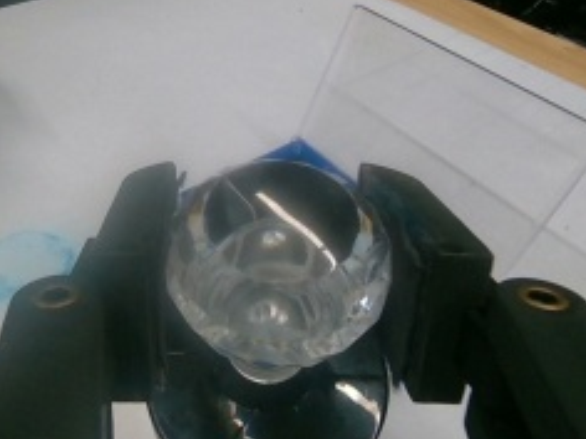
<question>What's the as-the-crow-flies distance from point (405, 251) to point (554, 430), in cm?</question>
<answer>Estimated: 3.3 centimeters.</answer>
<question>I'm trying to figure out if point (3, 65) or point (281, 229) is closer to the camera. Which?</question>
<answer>Point (281, 229) is closer to the camera.</answer>
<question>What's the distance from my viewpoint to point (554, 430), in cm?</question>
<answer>It's roughly 5.9 centimeters from the lens.</answer>
